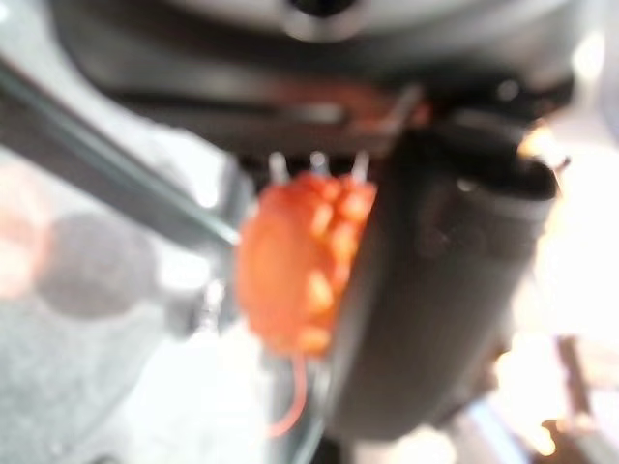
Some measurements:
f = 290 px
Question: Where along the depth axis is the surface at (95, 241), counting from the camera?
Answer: 26.5 cm

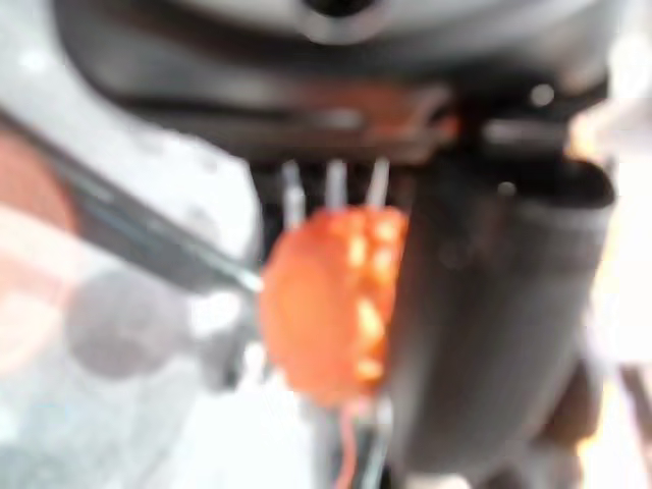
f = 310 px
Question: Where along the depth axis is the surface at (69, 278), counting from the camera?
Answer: 24.3 cm

